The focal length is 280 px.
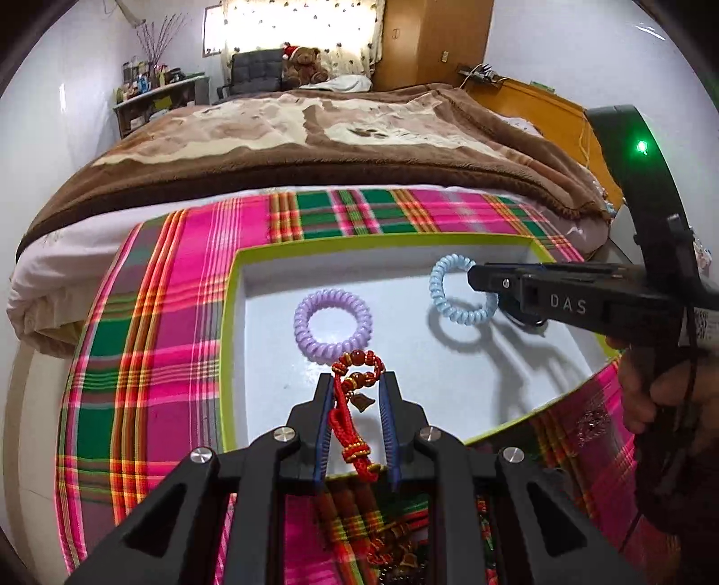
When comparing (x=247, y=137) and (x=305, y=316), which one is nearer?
(x=305, y=316)

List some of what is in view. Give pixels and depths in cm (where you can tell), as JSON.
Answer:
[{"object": "red beaded cord bracelet", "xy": [359, 401]}, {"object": "light-blue coil hair tie", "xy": [450, 288]}, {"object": "plaid cloth", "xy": [148, 342], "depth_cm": 15.8}, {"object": "purple coil hair tie", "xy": [333, 326]}]

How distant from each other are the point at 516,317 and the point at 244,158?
0.444 m

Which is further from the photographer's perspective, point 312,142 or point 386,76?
point 386,76

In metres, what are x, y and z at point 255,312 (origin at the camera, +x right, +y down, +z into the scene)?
(-0.070, 0.002, 0.185)

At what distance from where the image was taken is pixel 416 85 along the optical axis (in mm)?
1344

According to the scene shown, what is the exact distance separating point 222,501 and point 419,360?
0.462 ft

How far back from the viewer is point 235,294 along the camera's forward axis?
6.51 inches

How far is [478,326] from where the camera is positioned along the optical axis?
0.194 meters

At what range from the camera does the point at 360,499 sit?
117 millimetres

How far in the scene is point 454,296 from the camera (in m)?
0.211

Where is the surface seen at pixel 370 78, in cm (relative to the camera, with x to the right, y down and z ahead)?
(13.6, -202.2, 180.0)

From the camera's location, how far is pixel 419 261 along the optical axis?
0.732 ft

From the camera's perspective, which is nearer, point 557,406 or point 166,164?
point 557,406

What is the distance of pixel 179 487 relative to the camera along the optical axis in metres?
0.047

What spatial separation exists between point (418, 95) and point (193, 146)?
140.7 centimetres

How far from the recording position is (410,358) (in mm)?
172

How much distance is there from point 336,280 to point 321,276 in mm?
12
